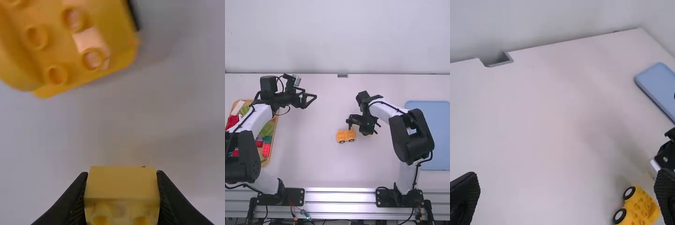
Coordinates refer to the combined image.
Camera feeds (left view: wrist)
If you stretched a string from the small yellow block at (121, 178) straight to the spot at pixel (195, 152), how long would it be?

5.4 cm.

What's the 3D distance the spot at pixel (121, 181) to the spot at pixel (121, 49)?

5.6 cm.

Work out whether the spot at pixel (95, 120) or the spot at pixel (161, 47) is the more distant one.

The spot at pixel (95, 120).

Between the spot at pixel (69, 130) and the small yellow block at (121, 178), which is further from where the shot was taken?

The spot at pixel (69, 130).

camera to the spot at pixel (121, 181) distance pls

8.2 cm.

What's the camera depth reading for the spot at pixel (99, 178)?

8.4 cm.

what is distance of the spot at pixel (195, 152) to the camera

10.9 cm.

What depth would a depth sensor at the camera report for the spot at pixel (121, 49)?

6.8 cm.

